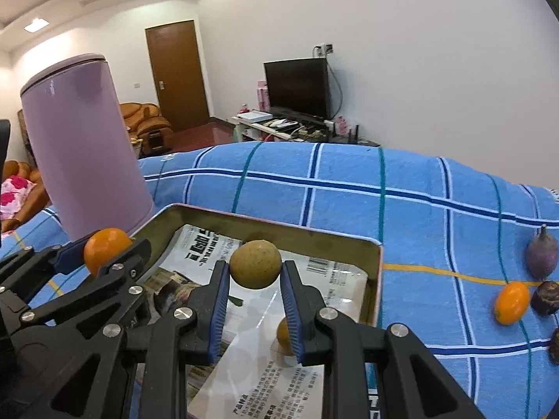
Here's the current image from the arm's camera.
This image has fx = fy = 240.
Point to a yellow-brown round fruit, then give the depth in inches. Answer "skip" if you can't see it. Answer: x=256, y=264, 4.5 in
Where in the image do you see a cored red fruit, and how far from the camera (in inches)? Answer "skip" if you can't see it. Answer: skip
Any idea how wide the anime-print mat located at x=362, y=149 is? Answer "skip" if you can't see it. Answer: skip
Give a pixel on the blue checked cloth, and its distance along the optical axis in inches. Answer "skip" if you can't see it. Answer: x=328, y=187, 9.6 in
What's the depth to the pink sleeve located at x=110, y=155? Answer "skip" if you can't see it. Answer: skip
